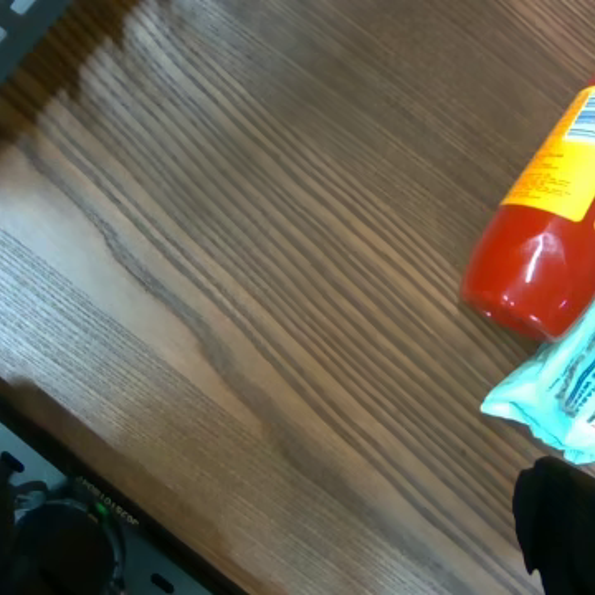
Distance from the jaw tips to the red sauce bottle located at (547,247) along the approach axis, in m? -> 0.162
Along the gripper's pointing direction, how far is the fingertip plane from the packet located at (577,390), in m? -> 0.161
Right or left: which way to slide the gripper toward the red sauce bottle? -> right
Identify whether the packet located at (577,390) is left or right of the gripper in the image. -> right
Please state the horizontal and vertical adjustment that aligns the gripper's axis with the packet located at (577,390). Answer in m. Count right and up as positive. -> 0.162, -0.095
